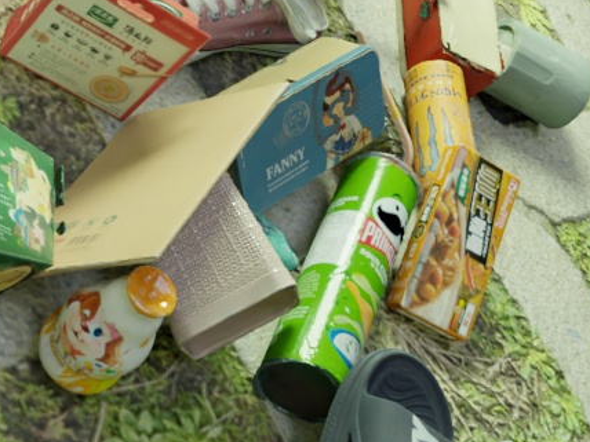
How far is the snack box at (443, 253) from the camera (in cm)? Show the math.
Edge pixels: (490, 162), (425, 327)
Actual span ~ 15.2 cm
Span in the image = sqrt((490 - 425)**2 + (327 - 162)**2) = 177 px
Focal length ~ 1260 px
Depth = focal length * actual span / span in the image = 1260 * 15.2 / 177 = 108.2 cm
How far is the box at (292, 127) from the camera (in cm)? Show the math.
Edge pixels: (229, 168), (381, 81)
Actual span ~ 14.0 cm
Span in the image = sqrt((381 - 229)**2 + (168 - 81)**2) = 175 px
Depth = focal length * actual span / span in the image = 1260 * 14.0 / 175 = 100.8 cm
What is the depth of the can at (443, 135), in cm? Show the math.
Edge pixels: (407, 72), (431, 203)
Actual span ~ 12.4 cm
Span in the image = sqrt((431 - 407)**2 + (203 - 72)**2) = 133 px
Depth = focal length * actual span / span in the image = 1260 * 12.4 / 133 = 117.5 cm
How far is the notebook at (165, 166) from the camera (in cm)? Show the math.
Edge pixels: (46, 272), (285, 84)
Actual span ~ 21.1 cm
Span in the image = sqrt((285 - 46)**2 + (272 - 84)**2) = 304 px
Depth = focal length * actual span / span in the image = 1260 * 21.1 / 304 = 87.5 cm
